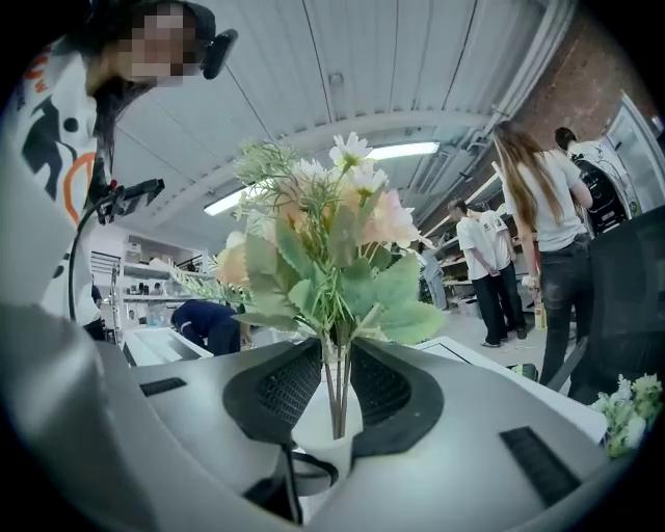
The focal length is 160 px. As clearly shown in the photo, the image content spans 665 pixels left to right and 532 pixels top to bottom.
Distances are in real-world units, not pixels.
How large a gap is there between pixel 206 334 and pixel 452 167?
4206mm

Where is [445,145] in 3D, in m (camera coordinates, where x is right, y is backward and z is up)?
(1.778, -1.872, 1.823)

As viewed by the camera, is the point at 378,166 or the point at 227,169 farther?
the point at 378,166

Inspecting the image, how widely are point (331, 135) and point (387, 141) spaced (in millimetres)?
903

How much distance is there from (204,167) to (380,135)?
234.9 cm

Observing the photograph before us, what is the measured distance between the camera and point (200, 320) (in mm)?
1228

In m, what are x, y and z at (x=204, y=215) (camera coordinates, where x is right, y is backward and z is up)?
(-2.400, -2.358, 0.814)

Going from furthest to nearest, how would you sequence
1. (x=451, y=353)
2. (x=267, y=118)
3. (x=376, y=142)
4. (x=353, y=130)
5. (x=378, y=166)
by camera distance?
(x=378, y=166), (x=376, y=142), (x=353, y=130), (x=267, y=118), (x=451, y=353)

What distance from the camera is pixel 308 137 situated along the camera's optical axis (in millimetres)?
1502

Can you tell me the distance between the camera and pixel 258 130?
1.318 m

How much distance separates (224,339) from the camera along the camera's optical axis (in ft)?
4.143

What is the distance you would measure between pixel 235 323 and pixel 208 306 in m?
0.342

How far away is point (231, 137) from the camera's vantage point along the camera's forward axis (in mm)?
1276

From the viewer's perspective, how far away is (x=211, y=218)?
253.5 centimetres

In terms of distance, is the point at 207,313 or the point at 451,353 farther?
the point at 207,313

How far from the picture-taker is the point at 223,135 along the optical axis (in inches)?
47.82

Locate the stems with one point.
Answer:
[338, 384]

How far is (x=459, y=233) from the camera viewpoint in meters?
1.386
